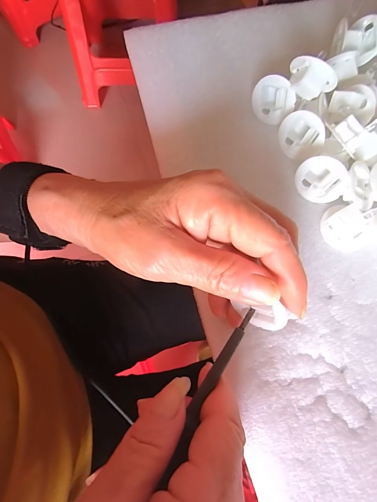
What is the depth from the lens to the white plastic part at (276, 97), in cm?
20.7
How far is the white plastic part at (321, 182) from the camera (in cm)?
19.2
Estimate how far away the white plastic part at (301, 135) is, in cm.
20.0
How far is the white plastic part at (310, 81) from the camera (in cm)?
18.3
